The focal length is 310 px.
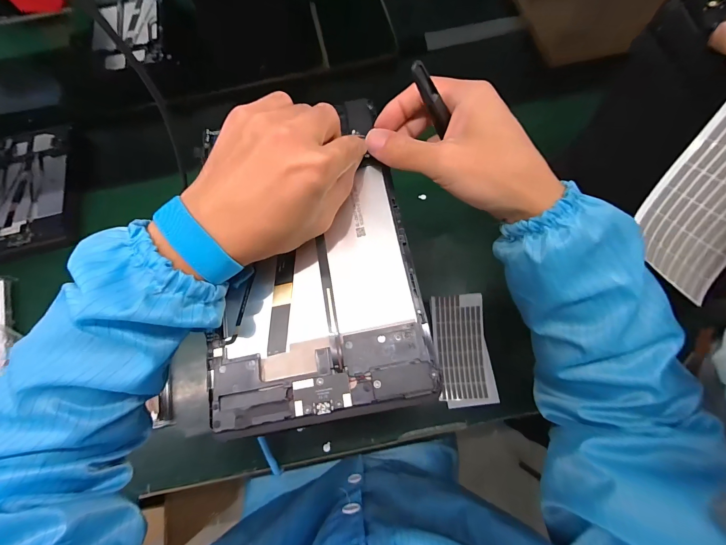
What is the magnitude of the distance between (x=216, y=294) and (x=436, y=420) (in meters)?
0.357

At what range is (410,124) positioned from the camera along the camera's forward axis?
25.0 cm

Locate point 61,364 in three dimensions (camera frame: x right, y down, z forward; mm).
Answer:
(-170, 52, 176)

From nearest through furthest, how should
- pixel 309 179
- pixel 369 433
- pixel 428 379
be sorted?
pixel 309 179
pixel 428 379
pixel 369 433

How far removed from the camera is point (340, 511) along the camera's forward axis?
0.325 m

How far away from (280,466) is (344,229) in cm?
35.4

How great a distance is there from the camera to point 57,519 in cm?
18.0

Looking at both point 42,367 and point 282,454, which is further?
point 282,454

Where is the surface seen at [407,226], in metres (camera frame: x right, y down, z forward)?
(0.078, -0.081, 0.553)

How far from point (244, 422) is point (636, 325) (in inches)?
10.57

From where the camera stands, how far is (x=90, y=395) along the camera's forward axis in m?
0.189

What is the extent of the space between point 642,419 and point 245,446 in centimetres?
43.7

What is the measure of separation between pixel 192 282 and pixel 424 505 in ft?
1.102

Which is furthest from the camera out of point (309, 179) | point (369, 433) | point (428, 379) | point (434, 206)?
point (434, 206)

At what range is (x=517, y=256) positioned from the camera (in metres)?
0.220

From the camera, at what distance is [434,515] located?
1.040 ft

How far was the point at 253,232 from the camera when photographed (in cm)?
17.9

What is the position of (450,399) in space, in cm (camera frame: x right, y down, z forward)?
(12.1, 17.5, 43.0)

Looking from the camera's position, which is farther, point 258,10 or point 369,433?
point 258,10

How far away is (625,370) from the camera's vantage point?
0.769 feet

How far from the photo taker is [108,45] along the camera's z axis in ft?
2.087

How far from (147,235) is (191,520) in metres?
0.871

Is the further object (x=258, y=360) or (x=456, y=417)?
(x=456, y=417)
